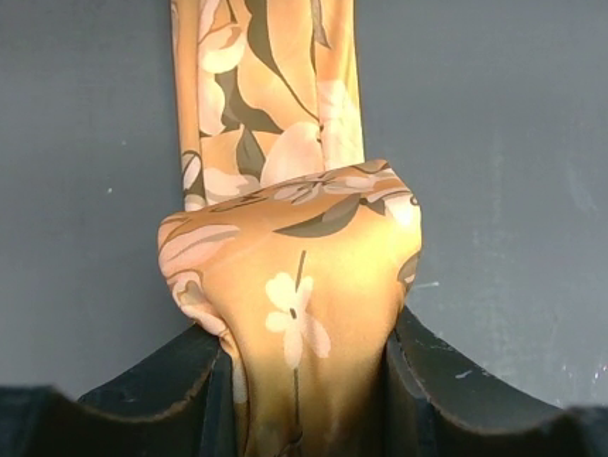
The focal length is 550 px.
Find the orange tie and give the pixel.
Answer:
(276, 38)

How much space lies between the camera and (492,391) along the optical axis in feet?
0.259

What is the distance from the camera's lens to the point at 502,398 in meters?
0.075

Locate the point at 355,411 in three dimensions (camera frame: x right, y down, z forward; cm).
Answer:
(0.9, 3.3, 10.0)

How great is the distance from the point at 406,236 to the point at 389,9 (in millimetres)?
90

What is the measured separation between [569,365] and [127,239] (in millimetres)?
127

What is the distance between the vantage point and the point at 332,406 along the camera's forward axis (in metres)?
0.099

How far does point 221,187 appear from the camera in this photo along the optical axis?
14.8 cm

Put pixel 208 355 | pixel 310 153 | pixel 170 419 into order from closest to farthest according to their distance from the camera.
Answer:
pixel 170 419 < pixel 208 355 < pixel 310 153

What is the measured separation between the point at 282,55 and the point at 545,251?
0.092 metres

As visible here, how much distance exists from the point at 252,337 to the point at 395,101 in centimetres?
9.1

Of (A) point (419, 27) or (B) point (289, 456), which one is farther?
(A) point (419, 27)

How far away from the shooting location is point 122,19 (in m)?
0.161

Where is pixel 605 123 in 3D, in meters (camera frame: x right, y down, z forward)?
(0.089, -0.031, 0.159)

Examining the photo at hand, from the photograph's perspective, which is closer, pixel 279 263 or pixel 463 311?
pixel 279 263

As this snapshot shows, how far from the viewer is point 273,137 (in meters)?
0.150

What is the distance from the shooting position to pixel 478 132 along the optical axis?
0.159m

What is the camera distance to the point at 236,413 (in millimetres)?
106
